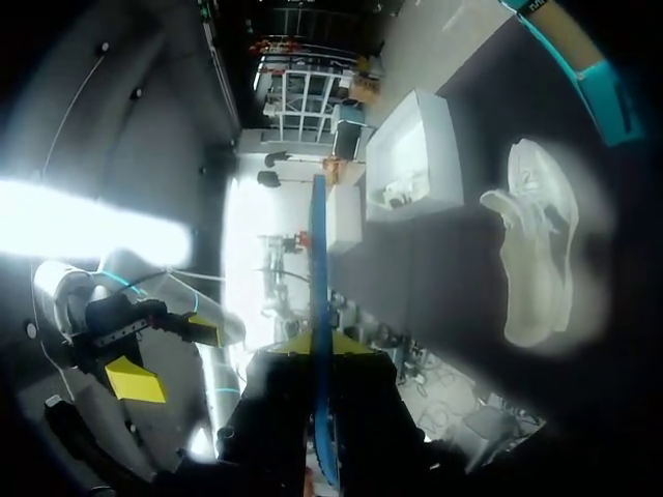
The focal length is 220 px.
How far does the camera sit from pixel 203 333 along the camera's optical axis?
17.3cm

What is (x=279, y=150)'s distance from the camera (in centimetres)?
449.6

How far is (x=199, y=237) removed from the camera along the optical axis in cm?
407.0

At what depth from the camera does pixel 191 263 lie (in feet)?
12.197

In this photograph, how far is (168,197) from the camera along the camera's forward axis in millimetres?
2805

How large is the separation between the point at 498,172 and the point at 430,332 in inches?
16.47

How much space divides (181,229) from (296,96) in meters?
3.249

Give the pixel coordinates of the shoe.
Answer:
(539,250)

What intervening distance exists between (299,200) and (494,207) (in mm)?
4403

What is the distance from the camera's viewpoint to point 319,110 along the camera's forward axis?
11.745ft

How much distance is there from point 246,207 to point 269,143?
1608 millimetres

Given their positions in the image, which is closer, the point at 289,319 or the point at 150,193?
the point at 289,319

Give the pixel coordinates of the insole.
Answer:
(319,291)

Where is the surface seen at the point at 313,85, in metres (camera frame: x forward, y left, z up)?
(3.186, 0.213, 3.019)

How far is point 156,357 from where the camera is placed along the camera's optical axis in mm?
2216

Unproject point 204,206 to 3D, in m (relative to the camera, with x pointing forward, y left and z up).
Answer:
(4.090, 2.559, 0.919)

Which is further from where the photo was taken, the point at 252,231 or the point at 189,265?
the point at 252,231

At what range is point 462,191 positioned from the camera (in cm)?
39.8

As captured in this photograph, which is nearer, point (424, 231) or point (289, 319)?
point (424, 231)
